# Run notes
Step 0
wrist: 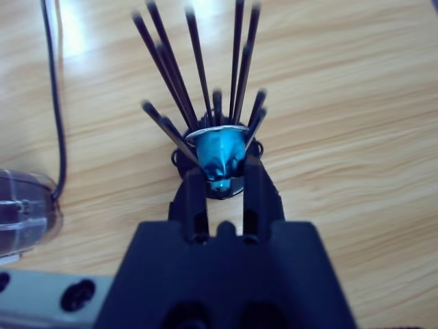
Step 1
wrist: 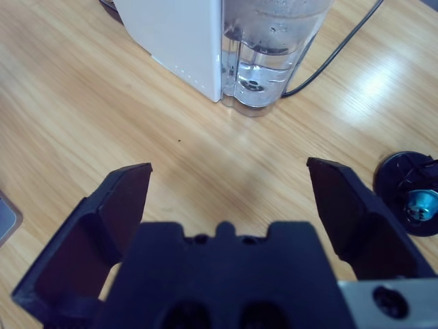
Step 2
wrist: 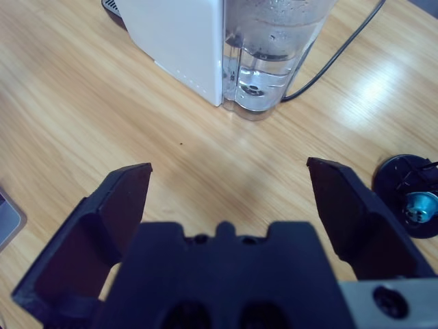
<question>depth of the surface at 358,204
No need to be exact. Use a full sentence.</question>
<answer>The estimated depth of the surface at 358,204 from the camera is 76 mm.</answer>
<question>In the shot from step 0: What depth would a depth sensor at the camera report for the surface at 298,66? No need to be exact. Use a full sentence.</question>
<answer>The z-distance from the camera to the surface at 298,66 is 286 mm.</answer>
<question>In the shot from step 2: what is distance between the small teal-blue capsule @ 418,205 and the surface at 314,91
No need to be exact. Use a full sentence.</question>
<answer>The actual distance between the small teal-blue capsule @ 418,205 and the surface at 314,91 is close to 196 mm.</answer>
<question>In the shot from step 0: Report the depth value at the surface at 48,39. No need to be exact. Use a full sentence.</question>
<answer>The camera sees the surface at 48,39 at a depth of 285 mm.</answer>
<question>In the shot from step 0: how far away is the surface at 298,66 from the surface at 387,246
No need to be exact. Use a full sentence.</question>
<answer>Going straight from the surface at 387,246 to the surface at 298,66 covers 269 mm.</answer>
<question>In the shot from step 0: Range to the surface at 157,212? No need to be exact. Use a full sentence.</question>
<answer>The picture puts the surface at 157,212 at a depth of 265 mm.</answer>
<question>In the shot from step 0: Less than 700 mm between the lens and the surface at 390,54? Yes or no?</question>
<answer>yes</answer>
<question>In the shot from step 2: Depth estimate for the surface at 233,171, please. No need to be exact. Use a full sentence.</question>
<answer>The camera sees the surface at 233,171 at a depth of 269 mm.</answer>
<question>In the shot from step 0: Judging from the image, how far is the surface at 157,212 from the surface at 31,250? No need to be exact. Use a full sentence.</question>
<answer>From the surface at 157,212 to the surface at 31,250 it is 174 mm.</answer>
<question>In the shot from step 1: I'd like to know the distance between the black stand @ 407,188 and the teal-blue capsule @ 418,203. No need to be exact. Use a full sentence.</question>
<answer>From the black stand @ 407,188 to the teal-blue capsule @ 418,203 it is 28 mm.</answer>
